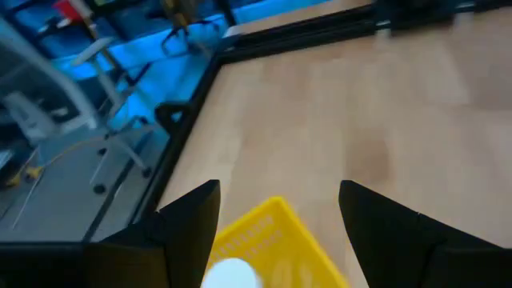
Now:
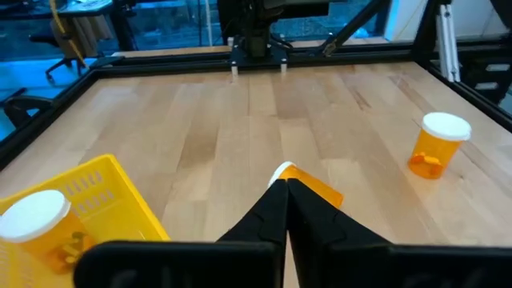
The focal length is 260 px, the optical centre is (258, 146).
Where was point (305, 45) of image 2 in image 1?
out of view
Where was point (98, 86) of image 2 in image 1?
[223, 74]
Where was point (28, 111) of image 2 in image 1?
[172, 116]
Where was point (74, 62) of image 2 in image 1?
[180, 31]
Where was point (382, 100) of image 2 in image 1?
out of view
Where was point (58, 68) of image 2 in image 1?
[169, 39]
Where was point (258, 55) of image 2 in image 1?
[417, 6]
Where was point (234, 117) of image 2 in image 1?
[403, 110]
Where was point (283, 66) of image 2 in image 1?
[462, 15]
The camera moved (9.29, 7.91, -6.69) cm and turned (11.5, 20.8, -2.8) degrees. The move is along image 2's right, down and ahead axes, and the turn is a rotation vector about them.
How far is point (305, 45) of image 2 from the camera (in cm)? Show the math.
Same point in image 1: out of view, so can't triangulate
Estimated depth: about 63.3 cm
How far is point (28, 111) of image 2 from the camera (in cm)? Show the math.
Same point in image 1: (172, 116)
Lens distortion: small
Without the rotation = (172, 116) rotated by (-11.5, -20.8, 2.8) degrees = (48, 160)
Parallax in y = 160 - 111 = 49 px
Pixels from centre = 160 - 146 = 14 px
Depth = (focal length * move down - pixels from centre * move ahead) / parallax = (260 * 7.91 - 14 * (-6.69)) / 49 = (2056.6 - (-93.66)) / 49 = 2150.26 / 49 = 43.9 cm
